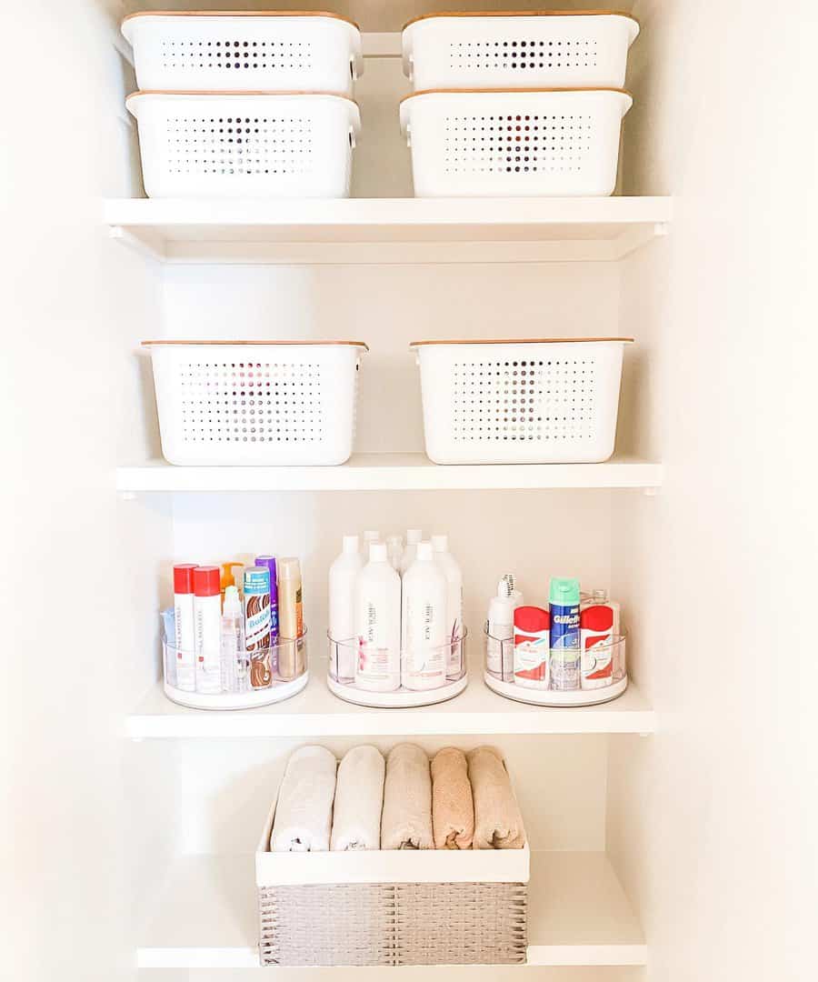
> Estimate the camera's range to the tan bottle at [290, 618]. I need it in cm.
248.8 cm.
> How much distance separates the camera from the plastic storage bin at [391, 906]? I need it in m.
2.371 m.
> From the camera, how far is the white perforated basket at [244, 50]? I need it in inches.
89.5 in.
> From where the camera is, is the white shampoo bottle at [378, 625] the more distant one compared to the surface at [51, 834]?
Yep.
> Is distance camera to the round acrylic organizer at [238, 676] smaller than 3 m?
Yep.
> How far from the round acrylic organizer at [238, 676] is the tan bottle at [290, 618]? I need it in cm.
14.4 cm.
